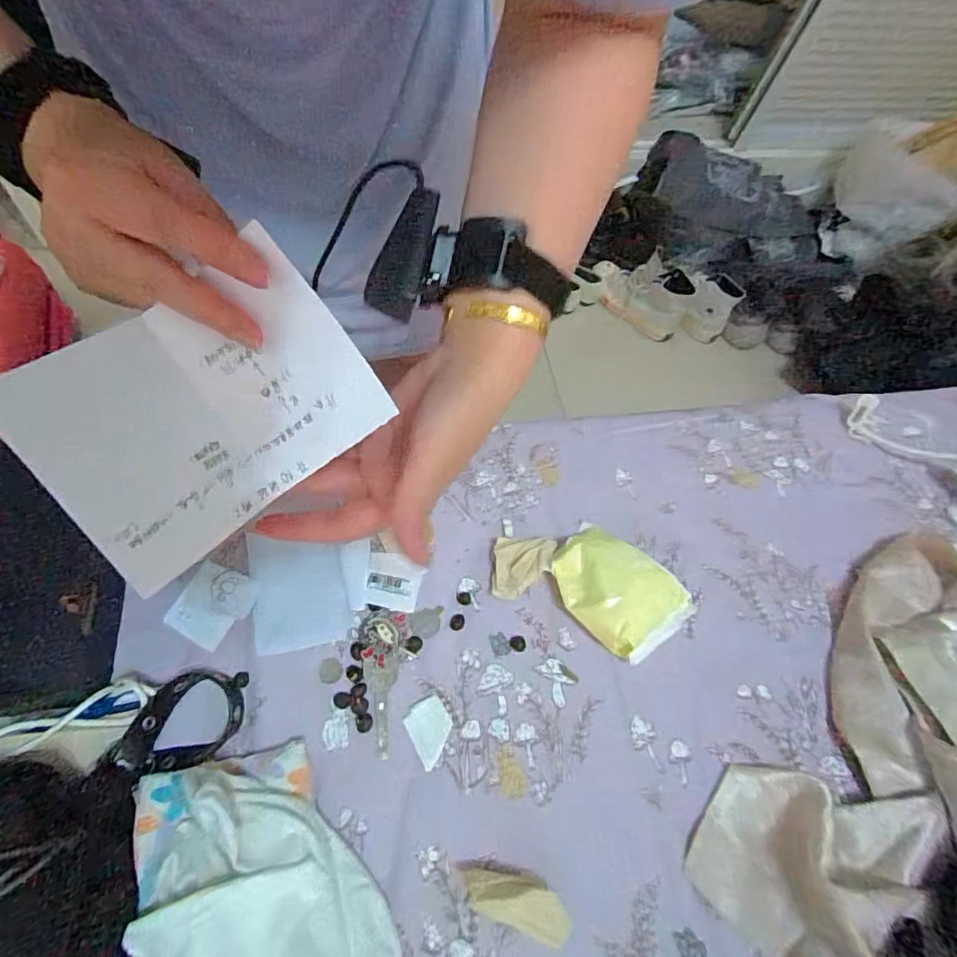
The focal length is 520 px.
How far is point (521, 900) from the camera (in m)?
0.325
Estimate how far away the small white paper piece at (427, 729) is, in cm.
39.5
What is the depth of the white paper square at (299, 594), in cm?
43.9
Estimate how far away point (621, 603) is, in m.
0.417
